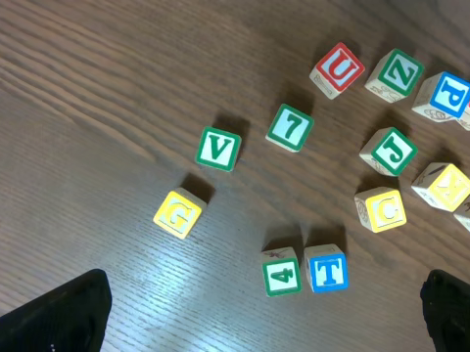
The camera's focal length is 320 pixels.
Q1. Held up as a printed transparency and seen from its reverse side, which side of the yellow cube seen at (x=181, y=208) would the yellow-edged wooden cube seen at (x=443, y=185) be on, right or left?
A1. Left

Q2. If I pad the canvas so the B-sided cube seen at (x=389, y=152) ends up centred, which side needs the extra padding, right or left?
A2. Right

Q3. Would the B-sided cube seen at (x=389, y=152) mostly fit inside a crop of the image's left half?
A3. No

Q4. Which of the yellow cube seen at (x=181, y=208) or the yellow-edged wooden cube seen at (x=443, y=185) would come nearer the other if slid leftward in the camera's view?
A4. The yellow-edged wooden cube

